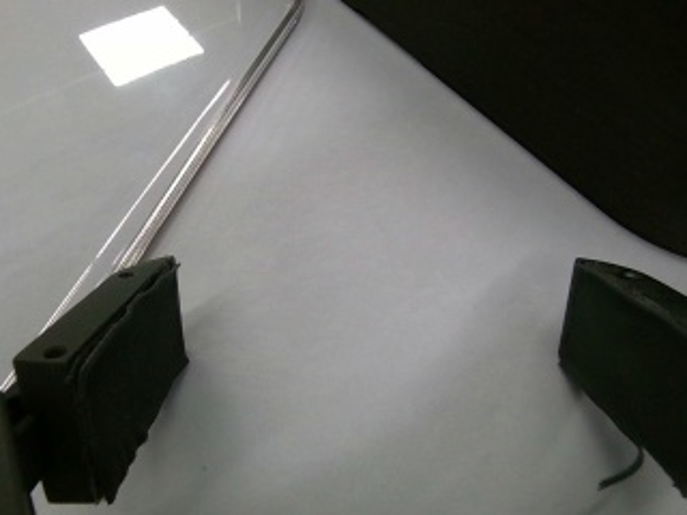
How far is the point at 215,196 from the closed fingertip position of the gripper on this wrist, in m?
0.05

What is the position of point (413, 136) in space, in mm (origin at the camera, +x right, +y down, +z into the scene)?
(19, -33, 129)

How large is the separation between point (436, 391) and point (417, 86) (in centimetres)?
8.8

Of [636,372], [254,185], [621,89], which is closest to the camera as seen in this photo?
[636,372]

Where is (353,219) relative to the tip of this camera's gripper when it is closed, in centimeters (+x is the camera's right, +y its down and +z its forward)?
(-0.4, -1.7, 0.3)

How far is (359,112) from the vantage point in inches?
5.25

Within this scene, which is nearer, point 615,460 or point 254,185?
point 615,460

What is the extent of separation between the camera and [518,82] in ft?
0.38

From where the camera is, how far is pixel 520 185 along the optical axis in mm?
122

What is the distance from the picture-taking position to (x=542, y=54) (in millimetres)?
106

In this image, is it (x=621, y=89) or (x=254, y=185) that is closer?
(x=621, y=89)

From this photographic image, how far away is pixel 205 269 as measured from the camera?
4.32 inches

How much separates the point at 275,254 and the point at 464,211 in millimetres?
48

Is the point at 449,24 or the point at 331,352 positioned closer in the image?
the point at 331,352

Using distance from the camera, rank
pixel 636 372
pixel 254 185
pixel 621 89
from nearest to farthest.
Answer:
pixel 636 372 < pixel 621 89 < pixel 254 185

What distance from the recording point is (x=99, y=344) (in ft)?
0.20

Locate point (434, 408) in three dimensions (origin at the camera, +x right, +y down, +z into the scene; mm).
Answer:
(19, 31, 96)

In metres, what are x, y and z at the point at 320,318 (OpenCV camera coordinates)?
(-0.005, 0.014, 0.104)

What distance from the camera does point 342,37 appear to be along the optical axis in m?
0.15

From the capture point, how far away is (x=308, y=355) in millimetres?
100

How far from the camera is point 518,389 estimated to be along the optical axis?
98mm

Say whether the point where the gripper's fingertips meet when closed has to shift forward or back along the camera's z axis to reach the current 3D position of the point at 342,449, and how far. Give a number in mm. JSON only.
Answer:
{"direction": "back", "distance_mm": 22}

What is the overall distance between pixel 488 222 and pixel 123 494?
9.9 centimetres

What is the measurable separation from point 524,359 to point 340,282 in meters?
0.04

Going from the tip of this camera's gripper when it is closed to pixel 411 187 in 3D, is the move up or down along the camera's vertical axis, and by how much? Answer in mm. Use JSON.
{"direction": "up", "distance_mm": 26}

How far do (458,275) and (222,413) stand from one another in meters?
0.06
